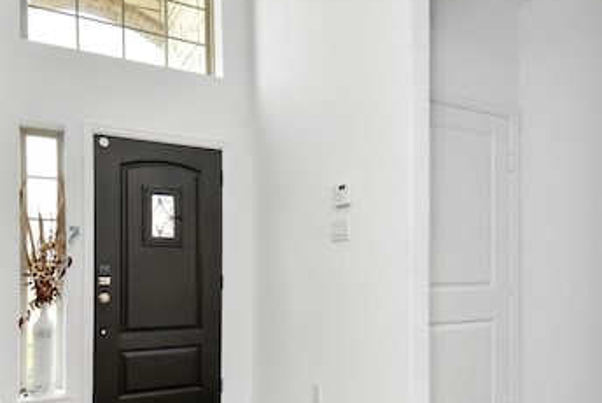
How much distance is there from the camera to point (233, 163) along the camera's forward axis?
405cm

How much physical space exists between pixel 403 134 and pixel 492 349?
143 cm

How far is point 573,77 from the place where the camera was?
3037 mm

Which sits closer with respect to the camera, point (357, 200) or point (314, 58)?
point (357, 200)

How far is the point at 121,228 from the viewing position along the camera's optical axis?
3.58 meters

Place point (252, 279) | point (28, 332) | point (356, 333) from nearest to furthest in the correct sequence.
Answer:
point (356, 333), point (28, 332), point (252, 279)

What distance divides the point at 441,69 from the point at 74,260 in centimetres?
249

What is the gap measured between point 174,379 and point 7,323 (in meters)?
1.11

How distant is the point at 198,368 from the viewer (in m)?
3.72

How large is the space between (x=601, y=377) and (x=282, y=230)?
79.6 inches

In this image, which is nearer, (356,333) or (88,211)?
(356,333)

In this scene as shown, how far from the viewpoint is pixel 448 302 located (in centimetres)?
290

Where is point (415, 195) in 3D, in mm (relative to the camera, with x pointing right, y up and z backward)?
(509, 18, -2424)

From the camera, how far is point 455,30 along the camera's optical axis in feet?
10.3

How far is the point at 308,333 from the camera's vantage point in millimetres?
3219

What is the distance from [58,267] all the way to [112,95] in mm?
1191

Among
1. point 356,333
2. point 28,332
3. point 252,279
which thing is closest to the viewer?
point 356,333

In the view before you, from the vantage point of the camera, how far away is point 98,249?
3.48m

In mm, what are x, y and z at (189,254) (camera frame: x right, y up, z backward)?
(-787, -388, -3795)

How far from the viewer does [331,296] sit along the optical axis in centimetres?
301

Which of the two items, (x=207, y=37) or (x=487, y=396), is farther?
(x=207, y=37)

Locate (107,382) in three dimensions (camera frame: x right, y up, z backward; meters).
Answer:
(-1.26, -1.19, -3.40)

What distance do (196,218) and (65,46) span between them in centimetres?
140
